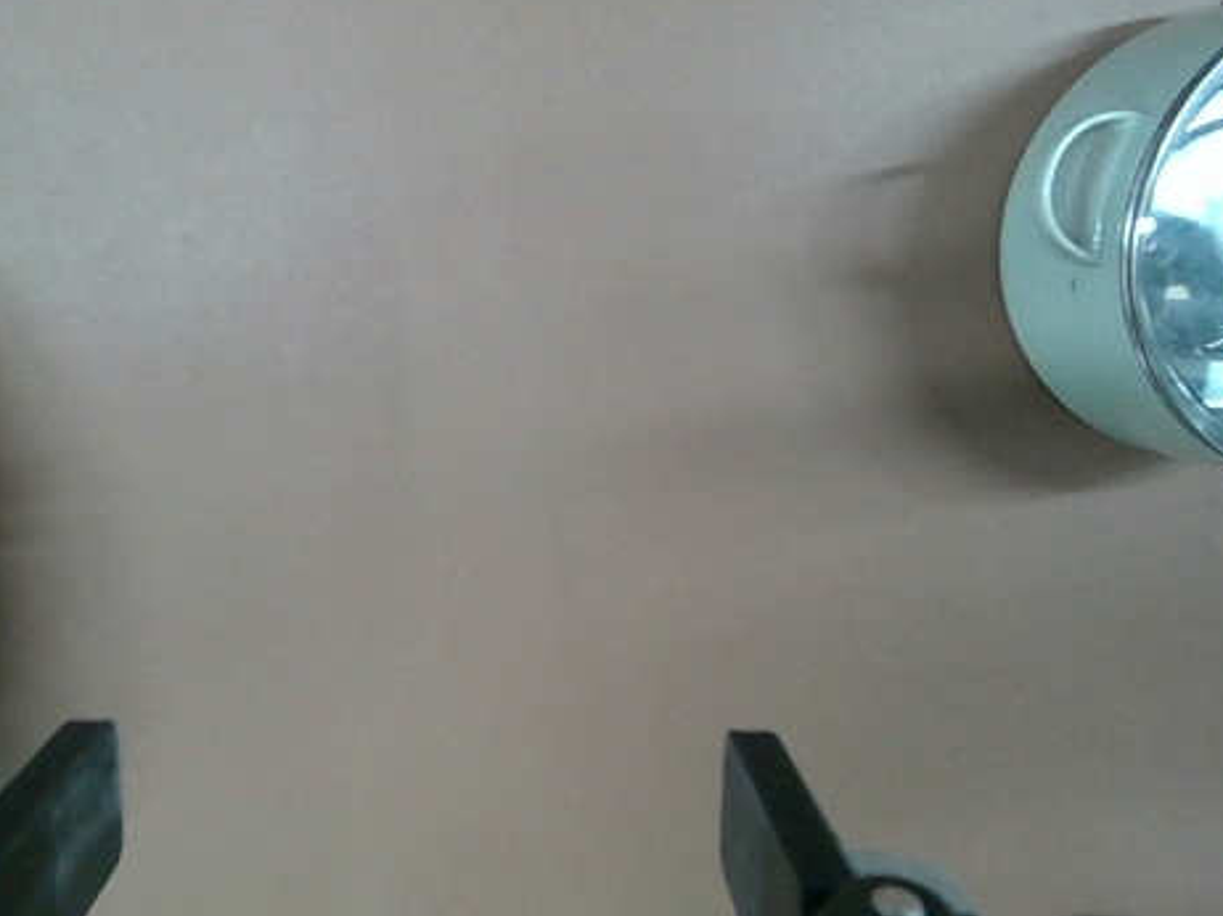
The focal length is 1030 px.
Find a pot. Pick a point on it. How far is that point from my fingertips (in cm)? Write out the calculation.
Where the fingertips would meet: at (423, 785), depth ≈ 16.4 cm
Pot: at (1073, 268), depth ≈ 51.6 cm
Forward = object depth - fingertip depth = 51.6 - 16.4 = 35.2 cm
Right of the fingertips ≈ 30.7 cm
Down from the fingertips ≈ -12.8 cm
Total distance = sqrt(forward^2 + right^2 + down^2) = sqrt(35.2^2 + 30.7^2 + (-12.8)^2) = 48.4 cm
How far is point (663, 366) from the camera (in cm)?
61.4
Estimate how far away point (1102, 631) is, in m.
0.638
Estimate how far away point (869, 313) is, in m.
0.610
